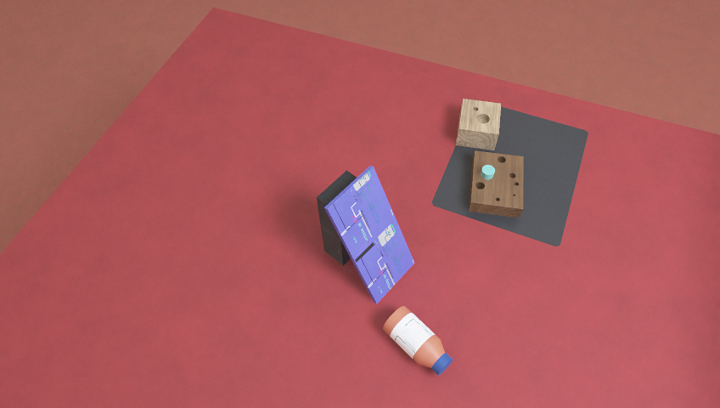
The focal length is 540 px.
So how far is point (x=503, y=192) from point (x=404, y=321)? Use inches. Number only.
11.5
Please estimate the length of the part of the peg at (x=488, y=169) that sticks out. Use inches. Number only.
0.5
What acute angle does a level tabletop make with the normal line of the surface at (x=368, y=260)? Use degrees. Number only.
27
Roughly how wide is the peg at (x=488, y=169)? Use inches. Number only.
0.8
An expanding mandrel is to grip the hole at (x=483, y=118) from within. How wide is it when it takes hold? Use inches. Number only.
0.9
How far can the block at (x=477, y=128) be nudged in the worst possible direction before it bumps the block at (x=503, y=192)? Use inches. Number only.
1.1
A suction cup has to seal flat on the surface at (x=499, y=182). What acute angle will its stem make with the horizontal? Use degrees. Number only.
90
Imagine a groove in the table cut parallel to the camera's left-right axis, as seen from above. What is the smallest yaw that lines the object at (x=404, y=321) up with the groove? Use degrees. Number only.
47
